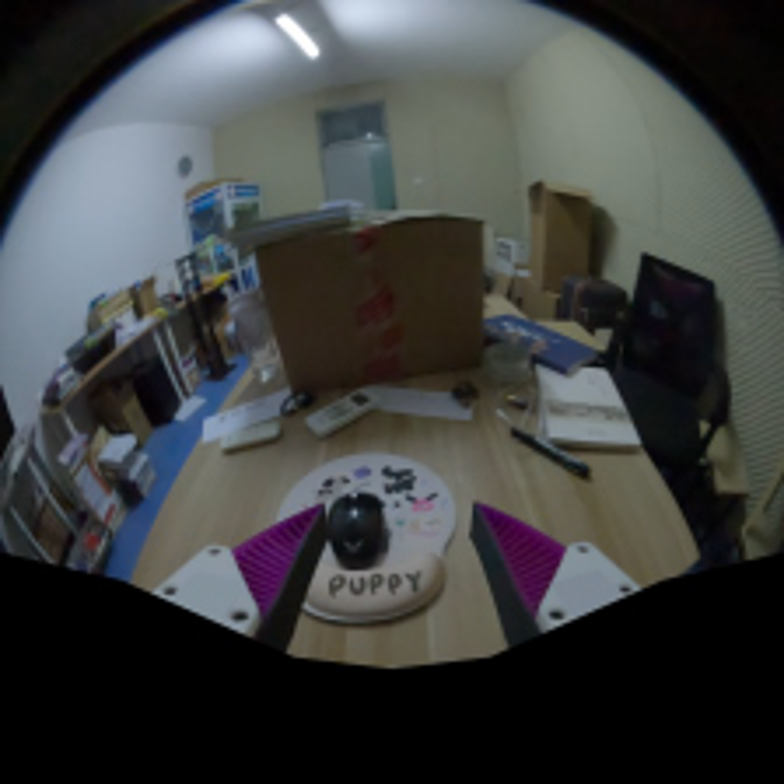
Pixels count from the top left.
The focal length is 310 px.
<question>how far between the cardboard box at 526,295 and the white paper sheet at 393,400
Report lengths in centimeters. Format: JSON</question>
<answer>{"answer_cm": 215.6}</answer>
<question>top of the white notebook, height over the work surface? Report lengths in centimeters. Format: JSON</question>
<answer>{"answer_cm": 1.9}</answer>
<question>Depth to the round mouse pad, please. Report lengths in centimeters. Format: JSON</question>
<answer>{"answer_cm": 36.6}</answer>
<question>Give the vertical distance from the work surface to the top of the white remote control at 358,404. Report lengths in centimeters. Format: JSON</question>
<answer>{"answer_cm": 1.8}</answer>
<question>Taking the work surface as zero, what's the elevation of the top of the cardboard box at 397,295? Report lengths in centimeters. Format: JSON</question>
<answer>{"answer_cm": 30.2}</answer>
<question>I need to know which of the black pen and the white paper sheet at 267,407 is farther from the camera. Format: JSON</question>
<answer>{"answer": "white paper sheet"}</answer>
